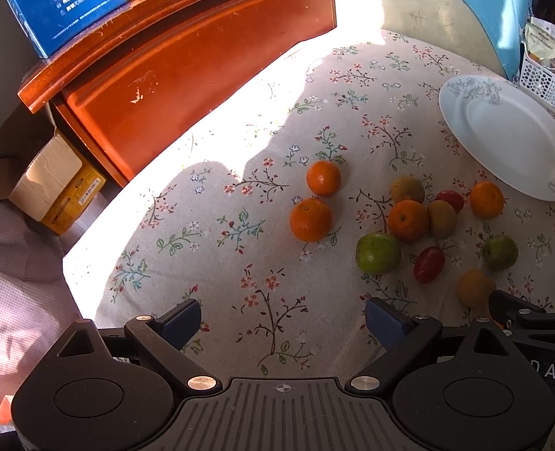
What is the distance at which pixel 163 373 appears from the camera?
0.220ft

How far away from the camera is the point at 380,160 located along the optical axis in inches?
9.64

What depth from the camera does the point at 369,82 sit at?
309mm

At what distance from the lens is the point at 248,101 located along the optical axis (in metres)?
0.325

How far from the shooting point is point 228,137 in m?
0.296

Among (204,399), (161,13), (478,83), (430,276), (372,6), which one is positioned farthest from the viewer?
(372,6)

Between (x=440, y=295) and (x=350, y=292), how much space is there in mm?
69

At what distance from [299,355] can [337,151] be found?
18.8 centimetres

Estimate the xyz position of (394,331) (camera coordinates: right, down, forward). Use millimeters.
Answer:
(47, 43, 100)

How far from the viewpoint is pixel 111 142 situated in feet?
0.850

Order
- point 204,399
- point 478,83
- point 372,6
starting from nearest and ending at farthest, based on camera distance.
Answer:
point 204,399 < point 478,83 < point 372,6

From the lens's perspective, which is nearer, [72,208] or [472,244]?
[472,244]

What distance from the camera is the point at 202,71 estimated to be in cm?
29.6

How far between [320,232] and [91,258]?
0.235m

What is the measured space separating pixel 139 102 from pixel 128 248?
157 millimetres

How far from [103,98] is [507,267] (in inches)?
15.66

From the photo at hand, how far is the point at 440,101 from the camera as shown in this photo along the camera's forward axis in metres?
0.253

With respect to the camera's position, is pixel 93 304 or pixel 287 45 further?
pixel 287 45

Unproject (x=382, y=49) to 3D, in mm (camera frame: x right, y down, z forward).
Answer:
(158, -271, 343)

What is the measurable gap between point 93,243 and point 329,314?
252 mm

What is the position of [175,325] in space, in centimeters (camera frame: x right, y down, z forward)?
(-4.6, 4.5, 11.5)

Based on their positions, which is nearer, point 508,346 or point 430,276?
point 508,346

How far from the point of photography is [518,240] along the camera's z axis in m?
0.180
